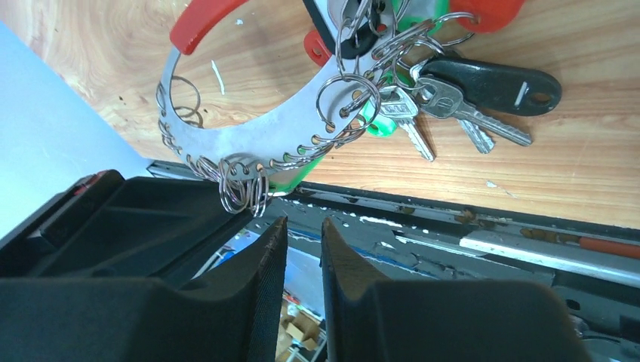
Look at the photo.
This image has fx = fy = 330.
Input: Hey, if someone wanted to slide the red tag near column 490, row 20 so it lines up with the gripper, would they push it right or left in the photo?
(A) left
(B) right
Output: (A)
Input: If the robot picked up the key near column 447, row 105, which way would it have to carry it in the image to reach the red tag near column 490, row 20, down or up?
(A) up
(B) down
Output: (A)
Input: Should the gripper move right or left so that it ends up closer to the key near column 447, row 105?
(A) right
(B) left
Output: (A)
